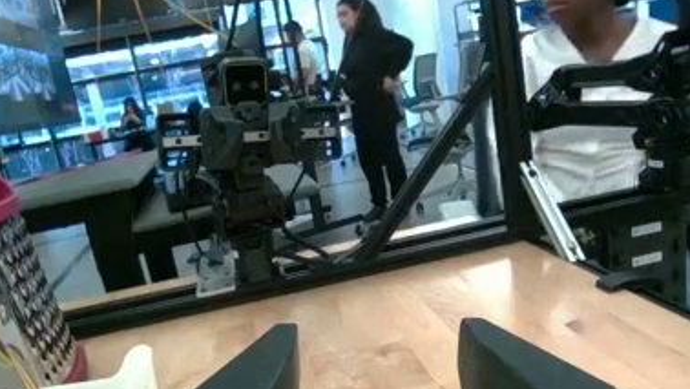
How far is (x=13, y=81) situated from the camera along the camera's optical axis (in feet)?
3.63

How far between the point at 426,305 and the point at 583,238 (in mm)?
288

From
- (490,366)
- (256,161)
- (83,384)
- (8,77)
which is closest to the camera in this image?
(490,366)

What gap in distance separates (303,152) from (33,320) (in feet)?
1.00

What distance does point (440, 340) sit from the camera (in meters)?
0.55

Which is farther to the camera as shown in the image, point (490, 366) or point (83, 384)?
point (83, 384)

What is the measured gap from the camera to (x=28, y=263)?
545 millimetres

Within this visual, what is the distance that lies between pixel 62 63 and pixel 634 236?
137.2 centimetres

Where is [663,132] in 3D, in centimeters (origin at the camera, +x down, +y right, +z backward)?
(-8.4, 43.8, -83.8)

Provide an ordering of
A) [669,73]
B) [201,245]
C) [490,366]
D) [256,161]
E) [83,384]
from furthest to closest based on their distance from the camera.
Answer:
1. [201,245]
2. [669,73]
3. [256,161]
4. [83,384]
5. [490,366]

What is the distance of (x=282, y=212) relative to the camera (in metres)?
0.74

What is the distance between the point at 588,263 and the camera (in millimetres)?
674

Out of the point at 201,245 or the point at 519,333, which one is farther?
the point at 201,245

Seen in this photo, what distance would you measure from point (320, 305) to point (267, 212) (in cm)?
13.0

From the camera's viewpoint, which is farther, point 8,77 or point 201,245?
point 8,77

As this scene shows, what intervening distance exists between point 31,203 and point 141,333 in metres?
0.48

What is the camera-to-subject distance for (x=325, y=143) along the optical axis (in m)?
0.62

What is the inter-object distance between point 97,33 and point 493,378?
5.09 meters

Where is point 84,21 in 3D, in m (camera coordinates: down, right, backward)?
(-1.382, -2.083, -4.725)

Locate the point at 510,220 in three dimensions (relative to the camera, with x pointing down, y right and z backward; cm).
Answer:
(3.5, 21.8, -79.3)

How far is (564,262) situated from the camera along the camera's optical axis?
693mm

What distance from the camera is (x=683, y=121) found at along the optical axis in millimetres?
807

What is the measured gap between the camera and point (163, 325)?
0.70 metres
